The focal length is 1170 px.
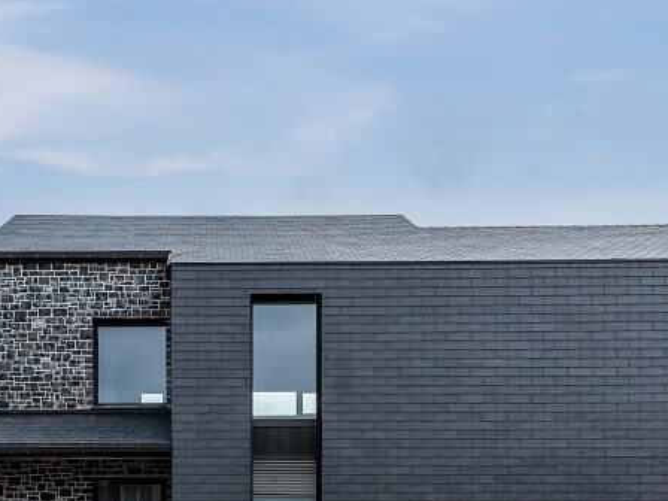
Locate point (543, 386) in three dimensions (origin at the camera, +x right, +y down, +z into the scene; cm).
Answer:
(329, 217, 1879)

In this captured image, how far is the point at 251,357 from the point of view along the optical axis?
18.5 meters

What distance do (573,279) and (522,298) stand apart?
864mm

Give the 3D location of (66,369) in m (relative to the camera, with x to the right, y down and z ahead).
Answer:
(-4.72, 2.09, 20.26)

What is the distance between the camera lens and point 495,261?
1899cm

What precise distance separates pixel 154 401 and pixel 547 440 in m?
6.75

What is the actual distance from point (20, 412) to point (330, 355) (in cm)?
579

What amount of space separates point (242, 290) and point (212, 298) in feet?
1.63

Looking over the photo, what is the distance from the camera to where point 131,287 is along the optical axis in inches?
807

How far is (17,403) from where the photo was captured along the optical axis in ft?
66.2

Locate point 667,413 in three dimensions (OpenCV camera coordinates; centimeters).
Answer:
(524, 260, 1895)

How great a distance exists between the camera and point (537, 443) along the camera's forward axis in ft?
61.1

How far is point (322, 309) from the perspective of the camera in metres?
18.7

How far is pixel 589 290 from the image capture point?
19.1 metres

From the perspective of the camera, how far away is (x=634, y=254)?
65.8 feet

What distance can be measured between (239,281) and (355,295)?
1871 mm

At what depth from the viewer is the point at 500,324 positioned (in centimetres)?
1891

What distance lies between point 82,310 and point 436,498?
22.9ft
